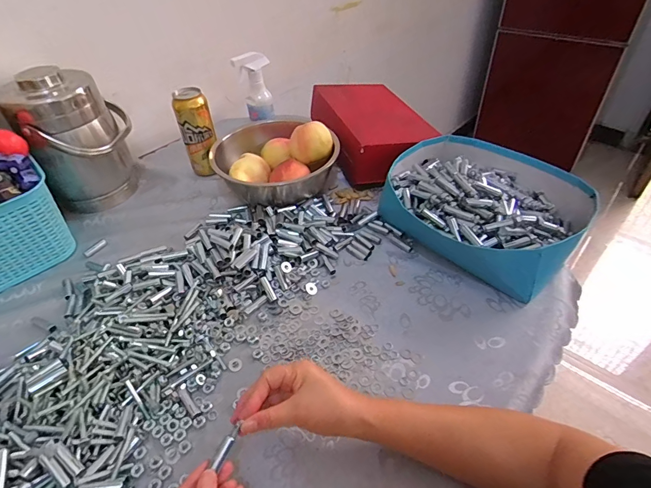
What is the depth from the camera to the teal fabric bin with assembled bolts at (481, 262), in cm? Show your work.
Edge pixels: (398, 156), (569, 257)
True size across the view ≈ 32.6 cm
Size in pixels = sqrt((569 - 398)^2 + (257 - 156)^2) = 199 px
Focal length ≈ 380 px
Distance = focal length * true size / size in pixels = 380 * 32.6 / 199 = 62.3 cm
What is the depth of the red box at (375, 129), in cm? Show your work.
Edge pixels: (314, 85), (387, 172)
True size across the view ≈ 24.2 cm
Size in pixels = sqrt((387 - 314)^2 + (172 - 85)^2) = 114 px
Distance = focal length * true size / size in pixels = 380 * 24.2 / 114 = 80.7 cm
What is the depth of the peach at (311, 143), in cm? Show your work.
Edge pixels: (289, 143), (333, 143)
True size across the view ≈ 8.3 cm
Size in pixels = 333 - 289 = 44 px
Distance = focal length * true size / size in pixels = 380 * 8.3 / 44 = 71.7 cm
